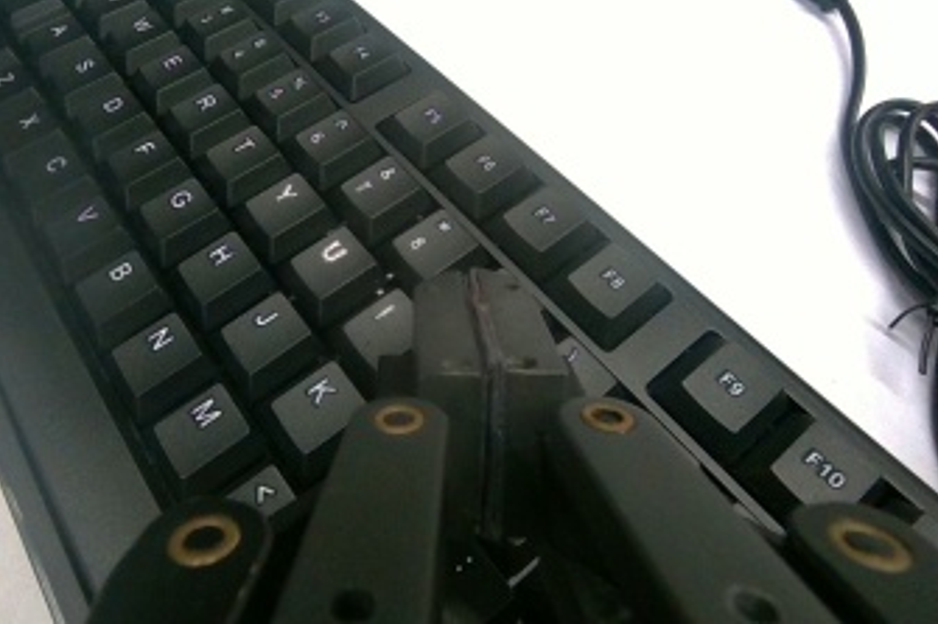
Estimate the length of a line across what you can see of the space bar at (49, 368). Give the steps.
True span ~ 1.5 cm
Edges: (5, 388), (80, 356)
Span in the image = sqrt((80 - 5)**2 + (388 - 356)**2) = 82 px
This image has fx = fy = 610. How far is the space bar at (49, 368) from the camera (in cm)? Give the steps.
Depth = focal length * true span / span in the image = 610 * 1.5 / 82 = 11.2 cm
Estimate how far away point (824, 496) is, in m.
0.098
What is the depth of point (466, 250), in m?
0.124
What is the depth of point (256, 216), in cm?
13.1
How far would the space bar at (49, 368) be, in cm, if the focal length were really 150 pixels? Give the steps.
Depth = focal length * true span / span in the image = 150 * 1.5 / 82 = 2.7 cm
